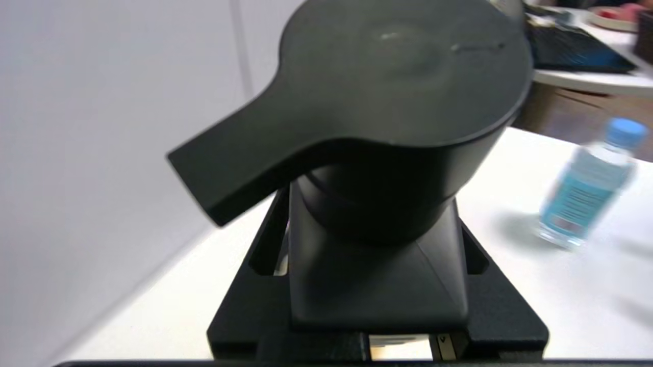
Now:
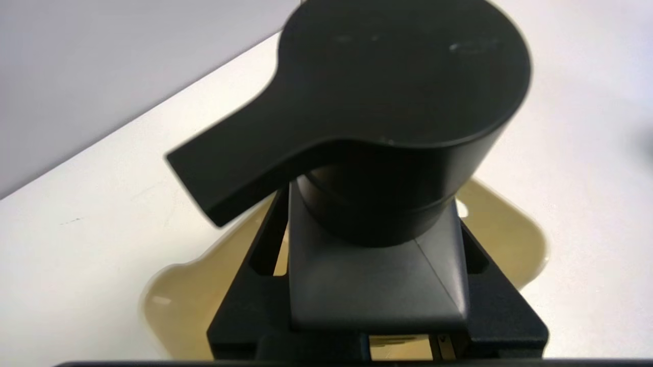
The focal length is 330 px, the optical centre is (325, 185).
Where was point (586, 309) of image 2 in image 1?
hidden
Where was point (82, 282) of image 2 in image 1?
out of view
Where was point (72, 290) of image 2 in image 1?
out of view
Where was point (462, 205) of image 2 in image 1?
hidden
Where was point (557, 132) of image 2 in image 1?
hidden
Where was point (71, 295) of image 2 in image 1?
out of view
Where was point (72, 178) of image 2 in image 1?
[118, 330]
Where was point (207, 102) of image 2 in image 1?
[208, 256]
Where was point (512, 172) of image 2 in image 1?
hidden
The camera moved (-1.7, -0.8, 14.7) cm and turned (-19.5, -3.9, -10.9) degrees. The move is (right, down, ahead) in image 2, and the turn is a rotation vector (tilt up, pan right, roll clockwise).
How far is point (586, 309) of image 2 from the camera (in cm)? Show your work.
Same point in image 1: hidden, so can't triangulate
Depth by eye ~ 23.1 cm
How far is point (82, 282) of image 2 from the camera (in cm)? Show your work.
Same point in image 1: out of view, so can't triangulate
Depth by eye ~ 22.6 cm
